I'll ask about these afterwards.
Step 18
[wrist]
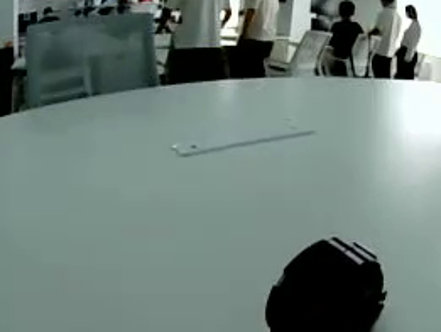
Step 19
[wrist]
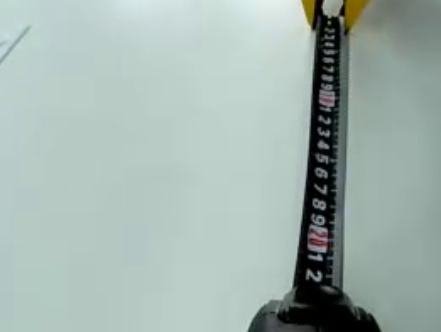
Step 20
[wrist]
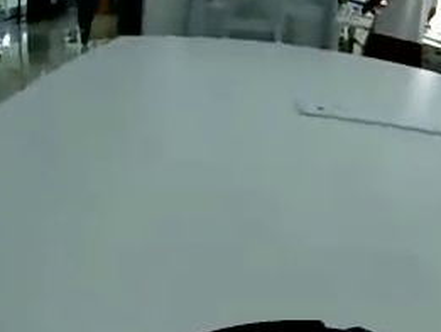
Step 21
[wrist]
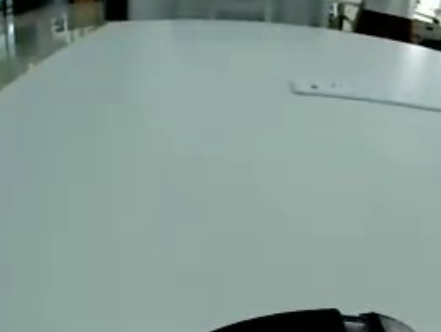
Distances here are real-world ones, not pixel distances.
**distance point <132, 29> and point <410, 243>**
Around 29.8 inches

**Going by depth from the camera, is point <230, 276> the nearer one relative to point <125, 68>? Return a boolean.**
True

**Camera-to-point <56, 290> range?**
Around 7.0 inches

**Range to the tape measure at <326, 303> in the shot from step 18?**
Around 8.0 inches

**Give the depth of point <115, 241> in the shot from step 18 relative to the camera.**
Around 14.8 inches

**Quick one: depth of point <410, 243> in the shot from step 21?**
Around 7.9 inches

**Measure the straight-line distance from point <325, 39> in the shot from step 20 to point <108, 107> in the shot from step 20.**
Around 31.7 inches

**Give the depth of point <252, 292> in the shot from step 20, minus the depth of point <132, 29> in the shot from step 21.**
-23.3 inches

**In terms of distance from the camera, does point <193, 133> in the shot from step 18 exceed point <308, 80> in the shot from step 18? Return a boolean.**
False

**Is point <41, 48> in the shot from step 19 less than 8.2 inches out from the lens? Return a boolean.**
False

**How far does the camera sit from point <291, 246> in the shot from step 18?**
Around 14.1 inches

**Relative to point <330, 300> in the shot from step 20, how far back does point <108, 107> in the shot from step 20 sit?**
Around 9.6 inches

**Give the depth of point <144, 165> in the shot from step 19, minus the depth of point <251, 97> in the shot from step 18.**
-28.5 inches

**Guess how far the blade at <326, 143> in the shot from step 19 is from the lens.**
Around 8.3 inches

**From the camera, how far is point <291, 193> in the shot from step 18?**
Around 18.1 inches

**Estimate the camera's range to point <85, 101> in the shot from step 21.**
Around 15.9 inches

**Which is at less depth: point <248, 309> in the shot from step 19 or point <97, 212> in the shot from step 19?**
Point <248, 309> in the shot from step 19

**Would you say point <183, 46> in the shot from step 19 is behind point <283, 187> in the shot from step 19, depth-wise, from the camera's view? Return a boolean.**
True

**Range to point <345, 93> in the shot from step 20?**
Around 20.1 inches

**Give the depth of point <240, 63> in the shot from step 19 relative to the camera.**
Around 11.0 inches

